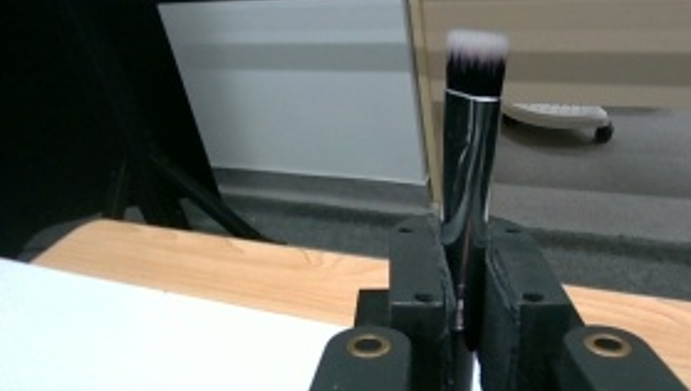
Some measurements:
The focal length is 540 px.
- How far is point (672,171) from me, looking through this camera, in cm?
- About 147.9 centimeters.
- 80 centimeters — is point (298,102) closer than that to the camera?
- No.
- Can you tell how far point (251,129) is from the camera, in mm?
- Point (251,129) sits about 1680 millimeters away.
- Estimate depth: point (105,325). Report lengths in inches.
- Maybe 16.8 inches.
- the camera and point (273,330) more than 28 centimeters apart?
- Yes.
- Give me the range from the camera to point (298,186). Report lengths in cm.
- Close to 172.1 centimeters.
